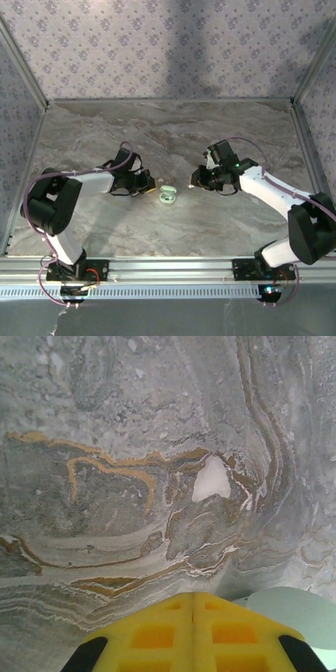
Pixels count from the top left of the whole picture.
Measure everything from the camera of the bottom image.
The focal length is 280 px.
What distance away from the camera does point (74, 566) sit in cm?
8.0

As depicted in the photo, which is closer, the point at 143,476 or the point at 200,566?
the point at 143,476

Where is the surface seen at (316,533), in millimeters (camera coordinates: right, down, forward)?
(103, 21, 184)

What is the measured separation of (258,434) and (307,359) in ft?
0.16

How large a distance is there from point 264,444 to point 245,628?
83mm

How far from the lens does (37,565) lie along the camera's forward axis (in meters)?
0.07

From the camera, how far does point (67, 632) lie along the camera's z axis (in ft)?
0.28

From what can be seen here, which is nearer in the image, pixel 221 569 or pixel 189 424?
pixel 189 424

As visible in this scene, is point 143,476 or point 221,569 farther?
point 221,569

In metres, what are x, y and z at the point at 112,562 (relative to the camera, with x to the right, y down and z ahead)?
(-0.017, 0.018, 0.088)

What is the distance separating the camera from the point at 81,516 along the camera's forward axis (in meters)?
0.08

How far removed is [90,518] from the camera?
0.261 feet

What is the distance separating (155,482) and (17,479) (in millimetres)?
39

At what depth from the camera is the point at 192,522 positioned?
106mm

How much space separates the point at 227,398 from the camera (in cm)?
10.0

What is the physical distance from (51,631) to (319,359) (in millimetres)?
163

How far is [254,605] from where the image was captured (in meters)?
0.12
